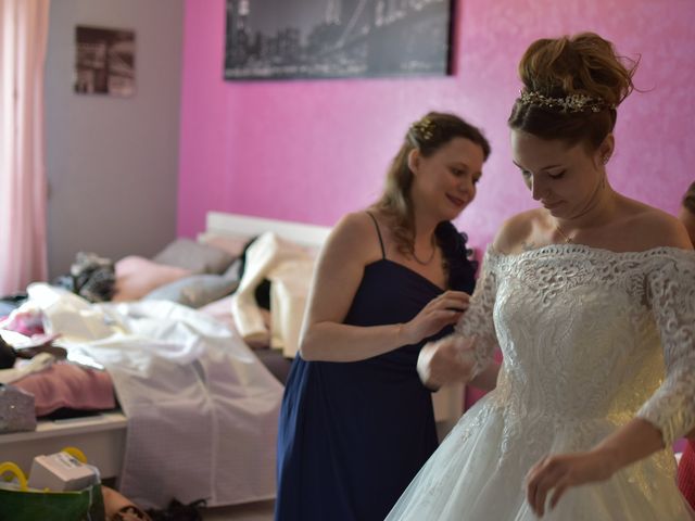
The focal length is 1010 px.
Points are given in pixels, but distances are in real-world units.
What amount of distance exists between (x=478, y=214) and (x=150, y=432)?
139 centimetres

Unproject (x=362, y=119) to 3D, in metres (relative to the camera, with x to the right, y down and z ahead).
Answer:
(0.06, -0.60, 4.33)

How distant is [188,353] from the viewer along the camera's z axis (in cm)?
356

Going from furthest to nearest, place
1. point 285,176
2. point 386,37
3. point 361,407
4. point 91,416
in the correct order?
1. point 285,176
2. point 386,37
3. point 91,416
4. point 361,407

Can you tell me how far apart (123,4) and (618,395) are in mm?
4728

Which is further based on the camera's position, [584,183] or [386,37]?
[386,37]

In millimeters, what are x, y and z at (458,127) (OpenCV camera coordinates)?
(245, -293, 2221)

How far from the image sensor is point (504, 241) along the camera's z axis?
1610 mm

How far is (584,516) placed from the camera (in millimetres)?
1371

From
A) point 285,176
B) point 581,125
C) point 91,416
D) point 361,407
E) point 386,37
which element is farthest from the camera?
point 285,176

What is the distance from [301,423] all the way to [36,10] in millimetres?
3650

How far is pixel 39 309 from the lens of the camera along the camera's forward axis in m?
3.92

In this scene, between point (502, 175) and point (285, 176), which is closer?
point (502, 175)

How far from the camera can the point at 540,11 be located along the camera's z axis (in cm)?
337

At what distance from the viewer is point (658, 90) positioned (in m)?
2.95

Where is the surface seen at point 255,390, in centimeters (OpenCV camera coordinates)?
(-33, 46, 361)

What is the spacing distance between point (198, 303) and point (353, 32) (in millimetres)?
1332

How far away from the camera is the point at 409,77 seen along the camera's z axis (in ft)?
13.1

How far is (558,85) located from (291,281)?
2555 mm

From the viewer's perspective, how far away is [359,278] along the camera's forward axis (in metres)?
2.11

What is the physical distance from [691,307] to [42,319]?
3.06 metres

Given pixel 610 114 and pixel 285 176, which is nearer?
pixel 610 114

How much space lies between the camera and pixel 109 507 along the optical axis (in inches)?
117
